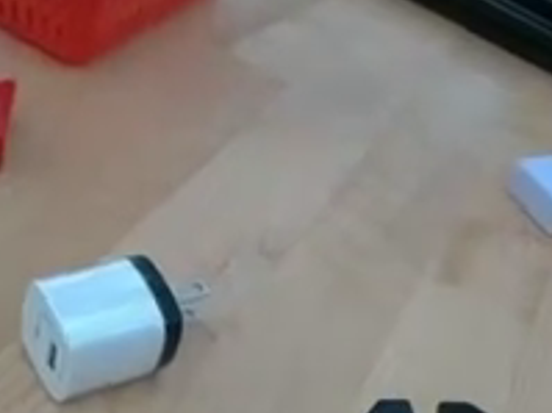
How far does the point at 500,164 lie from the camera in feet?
1.384

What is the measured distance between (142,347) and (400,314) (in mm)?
109

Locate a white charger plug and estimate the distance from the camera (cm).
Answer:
(104, 322), 23.8 cm

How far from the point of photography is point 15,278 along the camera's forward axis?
0.279 meters

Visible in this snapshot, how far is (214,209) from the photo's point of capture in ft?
1.092

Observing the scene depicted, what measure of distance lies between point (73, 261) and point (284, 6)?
23.2 centimetres

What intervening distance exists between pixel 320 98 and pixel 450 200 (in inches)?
3.07

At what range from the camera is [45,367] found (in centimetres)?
24.7

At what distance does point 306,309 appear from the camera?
1.003ft

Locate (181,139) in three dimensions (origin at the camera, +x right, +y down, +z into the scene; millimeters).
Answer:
(-36, -26, 360)

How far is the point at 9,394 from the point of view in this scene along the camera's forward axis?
0.245 metres

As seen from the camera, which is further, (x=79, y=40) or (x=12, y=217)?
(x=79, y=40)

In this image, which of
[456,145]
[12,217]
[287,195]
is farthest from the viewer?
[456,145]

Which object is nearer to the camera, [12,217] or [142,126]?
[12,217]

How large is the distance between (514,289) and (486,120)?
12.9cm

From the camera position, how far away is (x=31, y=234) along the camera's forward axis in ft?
0.967

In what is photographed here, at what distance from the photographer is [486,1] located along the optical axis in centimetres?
52.3

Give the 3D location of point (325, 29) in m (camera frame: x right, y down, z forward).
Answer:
(0.027, -0.091, 0.473)
